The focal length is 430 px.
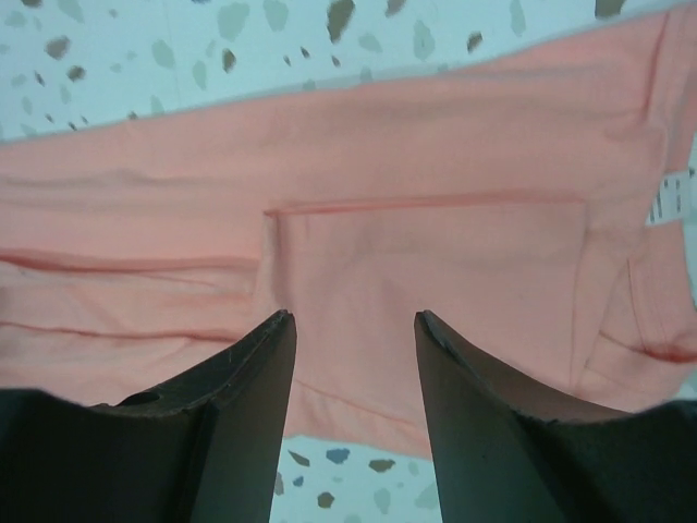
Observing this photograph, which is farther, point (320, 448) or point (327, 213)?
point (320, 448)

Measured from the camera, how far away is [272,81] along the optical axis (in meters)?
0.259

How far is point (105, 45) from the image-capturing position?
278 millimetres

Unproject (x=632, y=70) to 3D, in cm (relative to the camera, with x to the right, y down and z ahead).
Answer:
(14.0, -10.1, 21.5)

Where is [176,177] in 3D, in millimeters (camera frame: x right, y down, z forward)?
(-122, -62, 288)

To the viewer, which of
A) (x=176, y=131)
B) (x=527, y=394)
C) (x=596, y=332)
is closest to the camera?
(x=527, y=394)

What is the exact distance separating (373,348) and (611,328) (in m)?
0.143

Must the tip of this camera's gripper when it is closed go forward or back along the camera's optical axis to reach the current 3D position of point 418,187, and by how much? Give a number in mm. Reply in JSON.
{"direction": "forward", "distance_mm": 103}

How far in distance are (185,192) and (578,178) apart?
244 millimetres

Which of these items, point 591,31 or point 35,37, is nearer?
point 591,31

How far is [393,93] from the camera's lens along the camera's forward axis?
0.244m

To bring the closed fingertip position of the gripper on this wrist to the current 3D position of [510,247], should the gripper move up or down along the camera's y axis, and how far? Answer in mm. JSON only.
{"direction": "up", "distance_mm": 30}

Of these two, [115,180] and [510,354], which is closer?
[510,354]

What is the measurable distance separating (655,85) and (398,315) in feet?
0.607

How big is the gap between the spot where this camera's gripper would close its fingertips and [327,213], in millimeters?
132

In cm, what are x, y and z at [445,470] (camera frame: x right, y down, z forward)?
(2.1, 4.8, 10.1)

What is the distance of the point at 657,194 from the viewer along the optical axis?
22.5 cm

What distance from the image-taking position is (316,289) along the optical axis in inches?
11.15

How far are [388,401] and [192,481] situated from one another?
241 millimetres

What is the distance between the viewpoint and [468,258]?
256 millimetres

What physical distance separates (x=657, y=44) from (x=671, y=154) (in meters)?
0.055

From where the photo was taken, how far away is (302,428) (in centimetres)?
31.0

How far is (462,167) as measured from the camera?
0.245m

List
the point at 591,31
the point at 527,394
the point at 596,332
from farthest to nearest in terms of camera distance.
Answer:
the point at 596,332 → the point at 591,31 → the point at 527,394

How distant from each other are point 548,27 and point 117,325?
0.348 m

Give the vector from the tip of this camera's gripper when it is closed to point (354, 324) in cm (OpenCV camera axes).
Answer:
(0.0, 1.9, 13.3)

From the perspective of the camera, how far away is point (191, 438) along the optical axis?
0.193 feet
